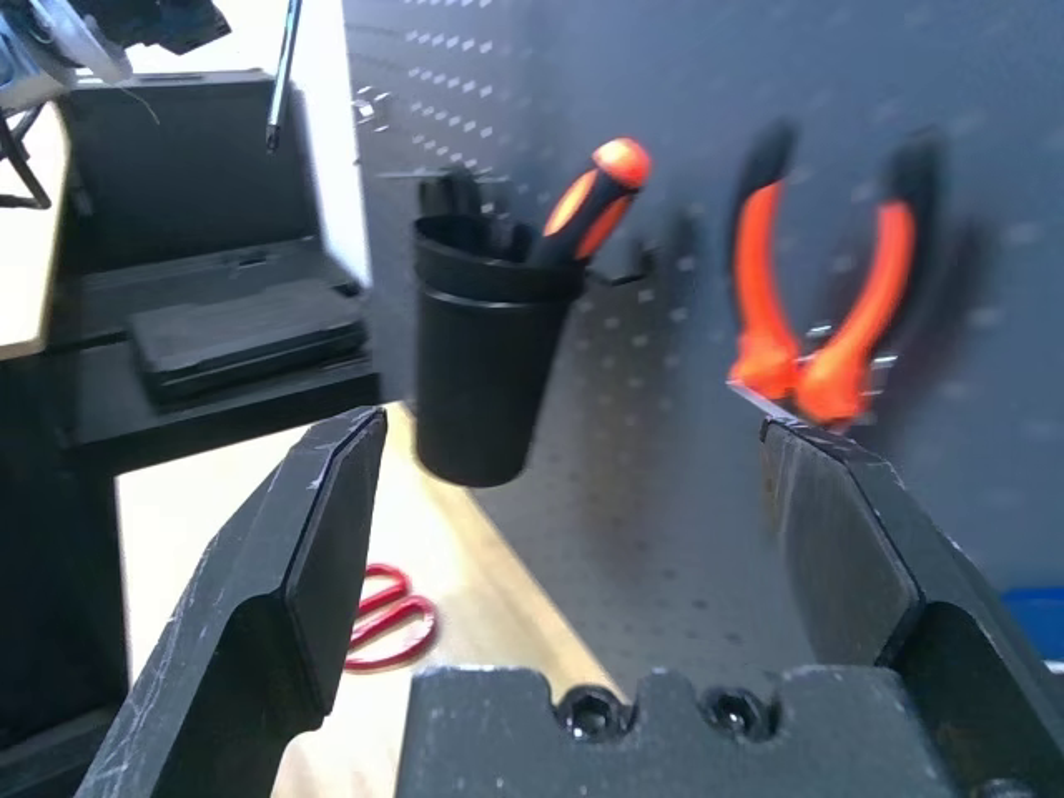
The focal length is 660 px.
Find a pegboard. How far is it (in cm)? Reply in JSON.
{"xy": [634, 514], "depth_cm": 38.0}
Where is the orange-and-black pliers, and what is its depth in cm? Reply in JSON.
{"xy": [825, 383], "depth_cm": 21.1}
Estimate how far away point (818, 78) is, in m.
0.219
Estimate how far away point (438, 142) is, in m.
0.493
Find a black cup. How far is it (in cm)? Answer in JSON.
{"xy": [492, 315], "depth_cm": 27.9}
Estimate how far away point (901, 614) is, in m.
0.078
